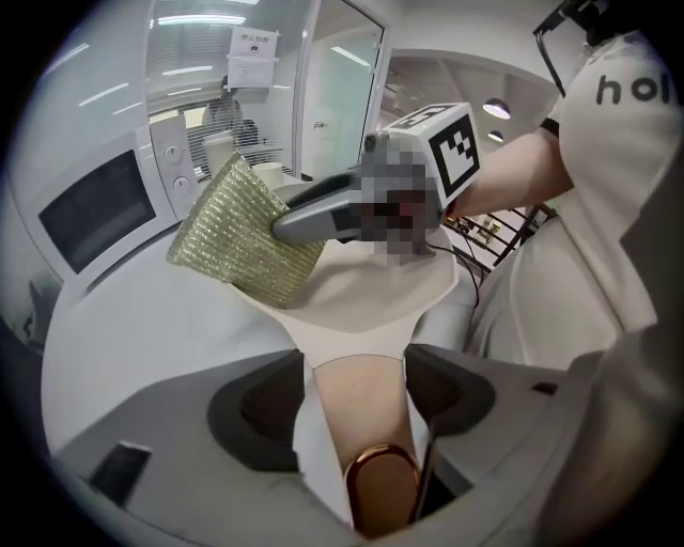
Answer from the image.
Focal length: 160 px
Point (453,346) sits 199 mm from the camera.
Point (219,223) lies at roughly 114 mm from the camera.
The distance from the camera to point (260,223) is 127 mm.
The straight-line distance between point (307,194) and point (294,218) is 40 mm.
